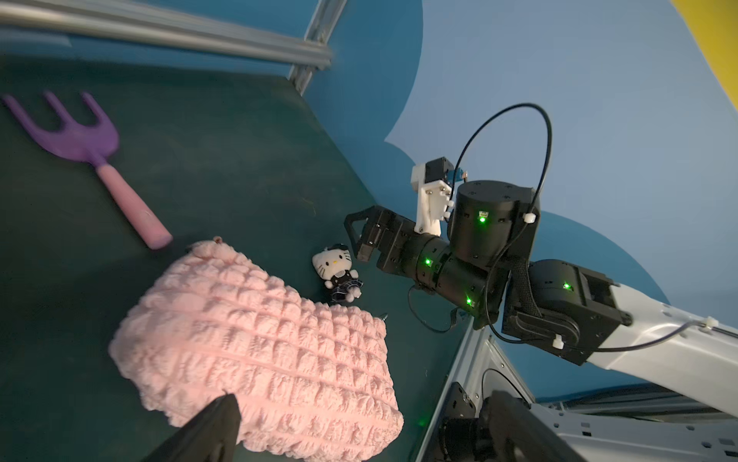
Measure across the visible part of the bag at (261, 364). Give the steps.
Actual span ≈ 25.3 cm
Edge pixels: (138, 303), (399, 433)
Apparent span = √((399 − 138)² + (433 − 303)²) = 292 px
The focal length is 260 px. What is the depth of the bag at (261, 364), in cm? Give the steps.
Distance = focal length × actual span / apparent span = 260 × 25.3 / 292 = 22.5 cm
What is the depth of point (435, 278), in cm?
29.1
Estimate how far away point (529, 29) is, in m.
0.41
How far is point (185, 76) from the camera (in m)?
0.43
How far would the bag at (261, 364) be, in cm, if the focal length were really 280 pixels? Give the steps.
Distance = focal length × actual span / apparent span = 280 × 25.3 / 292 = 24.3 cm
